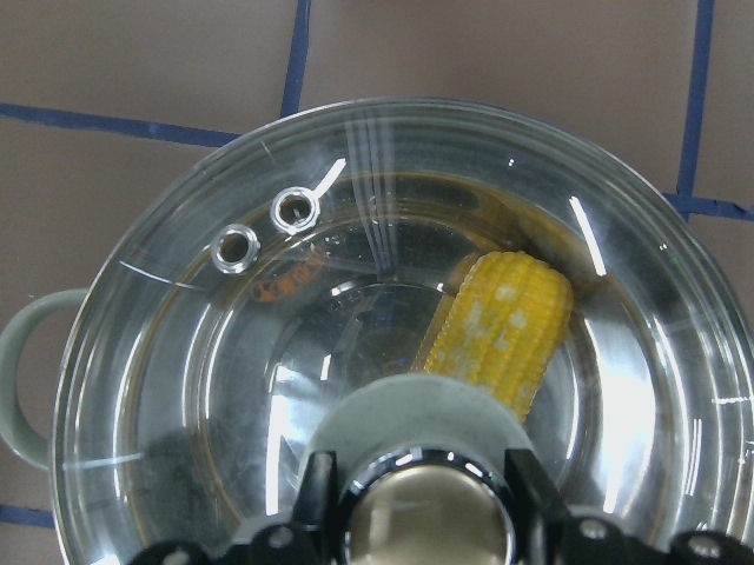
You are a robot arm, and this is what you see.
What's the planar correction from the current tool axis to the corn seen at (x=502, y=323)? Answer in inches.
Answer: 1.6 inches right, 1.3 inches up
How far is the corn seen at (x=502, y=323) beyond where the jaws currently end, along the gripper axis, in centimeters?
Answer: 7.5 centimeters
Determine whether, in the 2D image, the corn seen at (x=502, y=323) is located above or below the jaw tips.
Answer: above
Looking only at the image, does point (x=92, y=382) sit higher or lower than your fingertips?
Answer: higher
